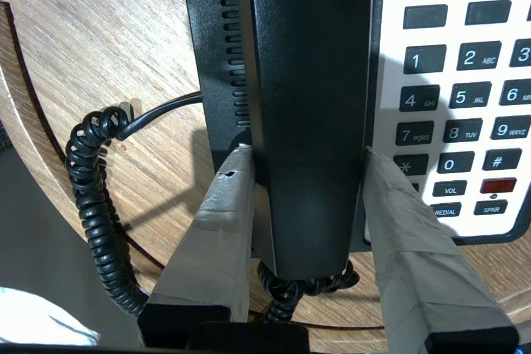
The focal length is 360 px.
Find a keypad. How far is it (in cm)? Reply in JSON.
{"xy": [478, 54], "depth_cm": 13.1}
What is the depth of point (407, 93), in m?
0.138
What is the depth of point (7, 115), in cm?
19.9
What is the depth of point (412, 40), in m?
0.128
